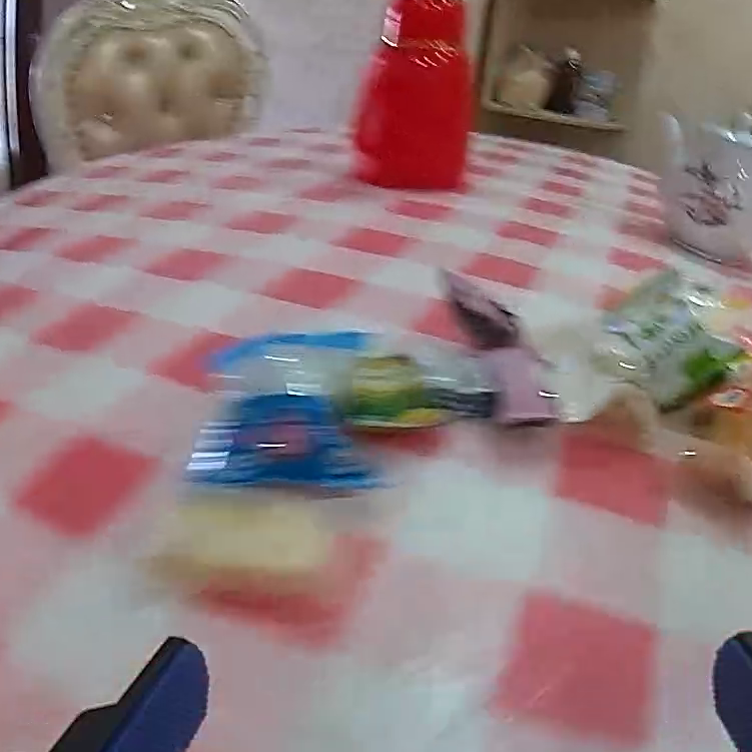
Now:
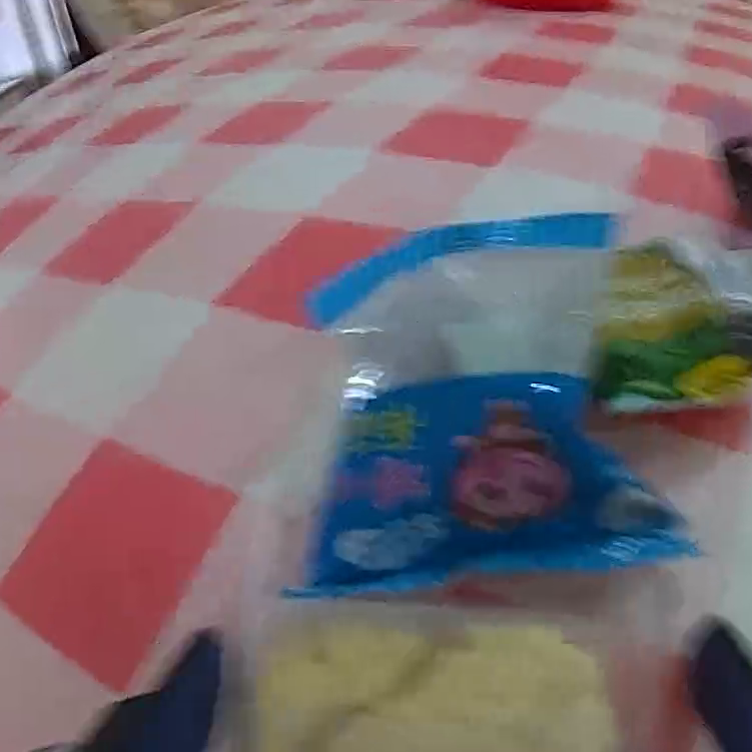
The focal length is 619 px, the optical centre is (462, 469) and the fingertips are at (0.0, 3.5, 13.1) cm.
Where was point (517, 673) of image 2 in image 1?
[278, 524]
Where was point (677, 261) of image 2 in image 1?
[412, 362]
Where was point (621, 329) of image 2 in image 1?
[365, 391]
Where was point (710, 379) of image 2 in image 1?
[417, 417]
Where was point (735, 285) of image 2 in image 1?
[446, 374]
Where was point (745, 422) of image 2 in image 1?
[442, 441]
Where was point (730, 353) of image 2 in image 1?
[431, 407]
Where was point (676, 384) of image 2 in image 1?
[393, 417]
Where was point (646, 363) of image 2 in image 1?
[374, 406]
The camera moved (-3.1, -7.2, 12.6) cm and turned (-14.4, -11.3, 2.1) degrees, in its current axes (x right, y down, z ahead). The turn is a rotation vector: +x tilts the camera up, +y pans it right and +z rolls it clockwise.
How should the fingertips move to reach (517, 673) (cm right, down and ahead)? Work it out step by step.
Same point in image 1: (278, 524)
Lens distortion: small
Without the rotation = (278, 524) rotated by (14.4, 11.3, -2.1) degrees = (404, 372)
Shift in y = 372 - 673 = -301 px
Pixels from centre = 372 - 469 = -97 px
Depth = (focal length * move down - pixels from centre * move ahead) / shift = (619 * (-7.2) - (-97) * 12.6) / (-301) = (-4456.8 - (-1222.2)) / (-301) = -3234.6 / (-301) = 10.7 cm
Right of the camera = (x - centre x) * depth / focal length = (517 - 462) * 10.7 / 619 = 1.0 cm
Down from the camera = (y - centre y) * depth / focal length = (673 - 469) * 10.7 / 619 = 3.5 cm
Offset = (right, down, depth) - fingertips = (1.0, 3.5, 10.7) - (0.0, 3.5, 13.1) = (1.0, 0.0, -2.4) cm
Between the fingers? yes
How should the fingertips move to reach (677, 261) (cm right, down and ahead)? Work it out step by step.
Same point in image 1: (412, 362)
Lens distortion: too large to triangulate
Depth ≈ 16.0 cm
Right of the camera ≈ 6.0 cm
Down from the camera ≈ -5.9 cm
Offset = (right, down, depth) - fingertips = (6.0, -5.9, 16.0) - (0.0, 3.5, 13.1) = (6.0, -9.4, 2.9) cm
Between the fingers? no
